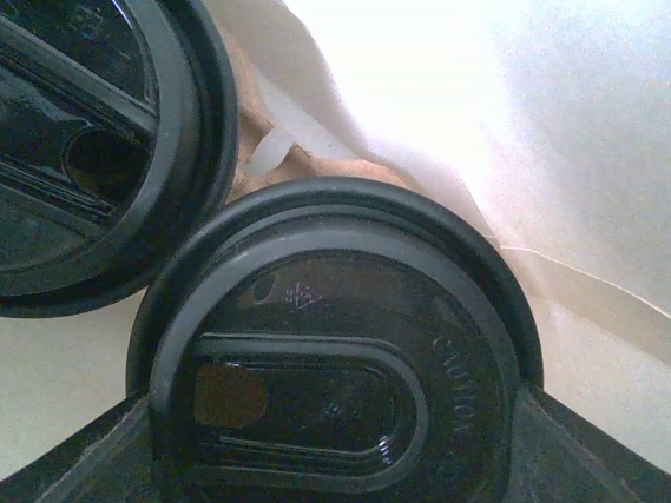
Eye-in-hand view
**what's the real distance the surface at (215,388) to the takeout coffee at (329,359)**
22 millimeters

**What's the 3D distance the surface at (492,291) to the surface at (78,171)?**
103 millimeters

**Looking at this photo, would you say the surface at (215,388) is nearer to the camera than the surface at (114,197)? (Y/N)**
Y

